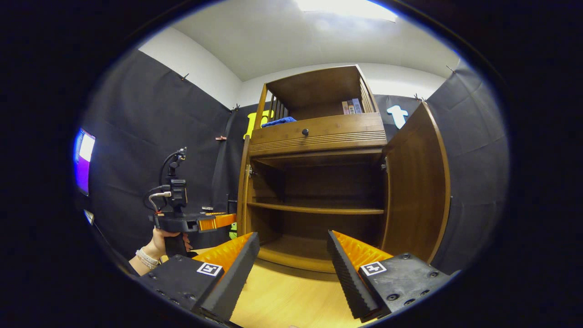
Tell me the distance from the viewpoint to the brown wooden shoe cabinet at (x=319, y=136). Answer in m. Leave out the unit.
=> 0.522
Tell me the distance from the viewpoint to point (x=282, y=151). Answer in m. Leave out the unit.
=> 0.570
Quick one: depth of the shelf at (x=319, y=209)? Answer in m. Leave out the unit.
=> 0.503
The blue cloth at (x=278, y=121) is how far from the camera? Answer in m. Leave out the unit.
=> 0.678
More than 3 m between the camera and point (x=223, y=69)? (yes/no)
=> no
